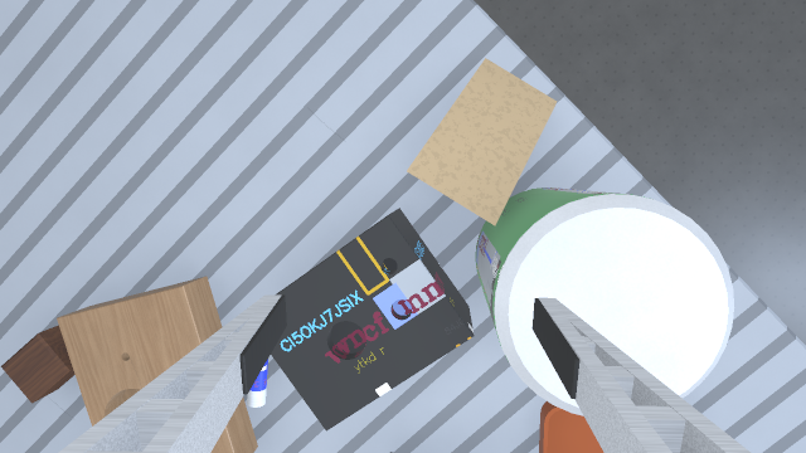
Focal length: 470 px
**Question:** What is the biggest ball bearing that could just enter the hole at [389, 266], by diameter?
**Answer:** 8 millimetres

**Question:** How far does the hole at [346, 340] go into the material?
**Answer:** 8 millimetres

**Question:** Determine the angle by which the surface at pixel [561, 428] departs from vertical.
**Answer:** 90 degrees

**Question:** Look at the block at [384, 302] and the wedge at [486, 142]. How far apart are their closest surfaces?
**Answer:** 21 millimetres

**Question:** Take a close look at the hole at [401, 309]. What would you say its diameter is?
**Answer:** 10 millimetres

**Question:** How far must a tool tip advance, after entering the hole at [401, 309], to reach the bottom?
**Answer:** 7 millimetres

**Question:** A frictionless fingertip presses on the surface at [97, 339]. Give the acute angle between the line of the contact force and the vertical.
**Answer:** 0 degrees

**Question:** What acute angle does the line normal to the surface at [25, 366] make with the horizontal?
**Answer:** 90 degrees

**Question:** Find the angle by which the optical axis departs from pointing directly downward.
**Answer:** 8 degrees

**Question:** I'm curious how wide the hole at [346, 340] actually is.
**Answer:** 19 millimetres

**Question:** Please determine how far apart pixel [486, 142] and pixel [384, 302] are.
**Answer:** 88 millimetres

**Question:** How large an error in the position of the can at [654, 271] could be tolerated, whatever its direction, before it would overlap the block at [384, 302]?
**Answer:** 12 millimetres

